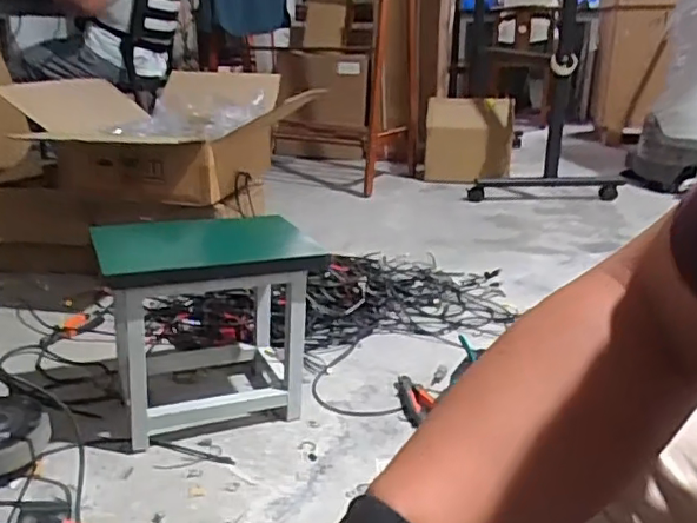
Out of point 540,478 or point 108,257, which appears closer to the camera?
point 540,478

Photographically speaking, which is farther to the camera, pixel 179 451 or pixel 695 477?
pixel 179 451

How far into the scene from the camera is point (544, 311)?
374mm

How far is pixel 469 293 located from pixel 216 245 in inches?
29.59

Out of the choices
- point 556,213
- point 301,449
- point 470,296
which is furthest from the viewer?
point 556,213

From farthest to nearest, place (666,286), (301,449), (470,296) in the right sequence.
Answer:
(470,296) → (301,449) → (666,286)

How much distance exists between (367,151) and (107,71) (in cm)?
118.7

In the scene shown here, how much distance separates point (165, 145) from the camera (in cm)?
139.2

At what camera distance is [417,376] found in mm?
1274

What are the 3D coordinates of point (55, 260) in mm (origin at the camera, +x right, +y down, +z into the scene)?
(-764, -2, 1713)

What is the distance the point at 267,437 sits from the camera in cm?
108.2

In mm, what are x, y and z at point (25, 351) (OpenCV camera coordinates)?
(-641, 179, 1296)

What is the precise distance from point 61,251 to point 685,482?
1.597 m

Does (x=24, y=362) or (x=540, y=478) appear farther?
(x=24, y=362)

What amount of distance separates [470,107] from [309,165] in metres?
0.696

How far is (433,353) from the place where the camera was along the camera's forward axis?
1.361 m

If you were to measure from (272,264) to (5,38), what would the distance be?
184.3 cm

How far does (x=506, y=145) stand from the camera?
9.033 ft

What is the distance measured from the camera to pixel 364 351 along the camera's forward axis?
137.5 centimetres

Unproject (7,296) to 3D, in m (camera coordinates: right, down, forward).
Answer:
(-0.790, 0.081, 1.513)

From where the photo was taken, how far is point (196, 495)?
0.940m

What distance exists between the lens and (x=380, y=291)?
5.064ft

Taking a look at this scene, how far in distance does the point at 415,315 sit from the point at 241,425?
554mm
